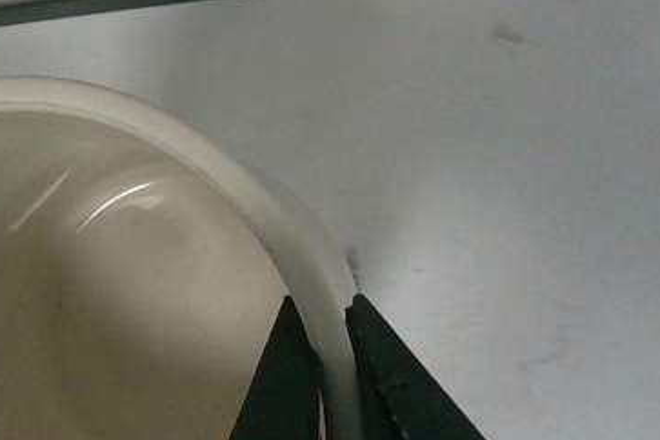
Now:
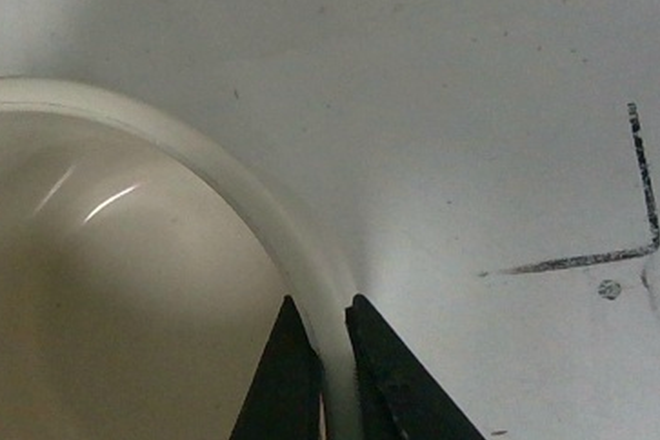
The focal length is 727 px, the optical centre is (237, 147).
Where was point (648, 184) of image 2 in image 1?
hidden
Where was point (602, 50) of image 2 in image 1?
[334, 202]
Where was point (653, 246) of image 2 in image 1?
hidden
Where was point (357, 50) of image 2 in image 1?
hidden
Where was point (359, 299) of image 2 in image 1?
on the gripper
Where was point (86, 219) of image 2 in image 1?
moved
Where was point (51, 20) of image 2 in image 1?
out of view
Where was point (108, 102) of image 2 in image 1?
moved
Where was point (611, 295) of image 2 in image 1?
hidden
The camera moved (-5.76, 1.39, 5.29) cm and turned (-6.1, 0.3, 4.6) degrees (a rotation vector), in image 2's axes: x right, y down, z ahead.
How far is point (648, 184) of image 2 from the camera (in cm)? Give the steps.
Same point in image 1: hidden, so can't triangulate
Depth by eye ≈ 16.8 cm
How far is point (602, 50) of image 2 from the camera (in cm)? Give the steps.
Same point in image 1: (334, 202)
Lens distortion: small
Corrected for the turn = (334, 202) rotated by (6.1, -0.3, -4.6) degrees = (331, 117)
Parallax in x = 331 - 602 = -271 px
Pixels from centre = 331 - 237 = 94 px
Depth = (focal length * move right - pixels from centre * move ahead) / parallax = (727 * (-5.76) - 94 * 5.29) / (-271) = (-4187.52 - 497.26) / (-271) = -4684.78 / (-271) = 17.3 cm
